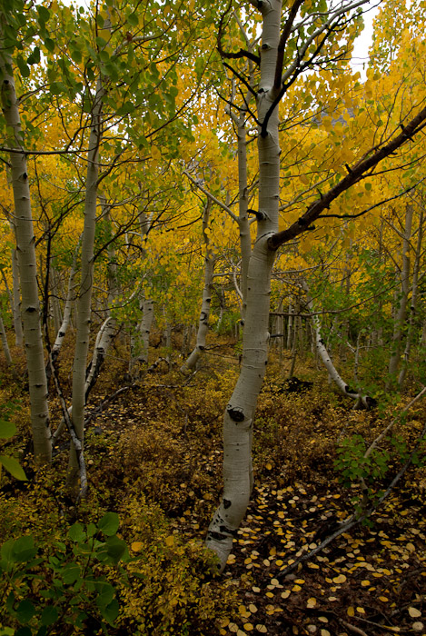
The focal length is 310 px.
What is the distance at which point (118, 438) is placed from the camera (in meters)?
4.79

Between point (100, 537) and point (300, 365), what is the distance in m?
11.0

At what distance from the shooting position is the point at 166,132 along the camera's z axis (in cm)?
231

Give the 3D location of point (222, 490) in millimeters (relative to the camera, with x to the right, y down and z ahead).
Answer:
(108, 2043, 3670)

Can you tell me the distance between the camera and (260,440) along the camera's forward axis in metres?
4.92

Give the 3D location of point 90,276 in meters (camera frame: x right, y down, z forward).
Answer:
(-1.08, -0.36, 2.71)

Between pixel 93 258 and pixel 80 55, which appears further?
pixel 93 258

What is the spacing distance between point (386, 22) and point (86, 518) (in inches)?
354

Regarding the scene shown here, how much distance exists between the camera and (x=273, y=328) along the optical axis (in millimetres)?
18984

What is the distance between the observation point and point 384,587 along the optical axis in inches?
96.3

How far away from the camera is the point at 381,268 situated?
18.1 feet

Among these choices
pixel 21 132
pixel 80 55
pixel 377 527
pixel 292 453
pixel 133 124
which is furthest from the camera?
pixel 292 453

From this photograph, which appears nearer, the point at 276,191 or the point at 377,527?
the point at 276,191

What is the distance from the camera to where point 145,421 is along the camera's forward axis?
18.4 feet

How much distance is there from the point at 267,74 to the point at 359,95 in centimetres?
77

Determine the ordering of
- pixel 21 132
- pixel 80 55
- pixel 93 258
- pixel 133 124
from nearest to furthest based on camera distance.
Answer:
1. pixel 80 55
2. pixel 21 132
3. pixel 133 124
4. pixel 93 258

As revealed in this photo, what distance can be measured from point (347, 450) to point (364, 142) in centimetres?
308

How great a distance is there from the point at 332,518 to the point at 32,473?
3.36 m

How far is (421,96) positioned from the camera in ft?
10.3

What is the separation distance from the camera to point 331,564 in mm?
2760

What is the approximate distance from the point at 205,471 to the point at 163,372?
4477 millimetres

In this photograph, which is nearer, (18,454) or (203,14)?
(203,14)

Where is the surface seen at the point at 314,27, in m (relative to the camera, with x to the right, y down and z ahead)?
(0.72, -2.05, 2.18)
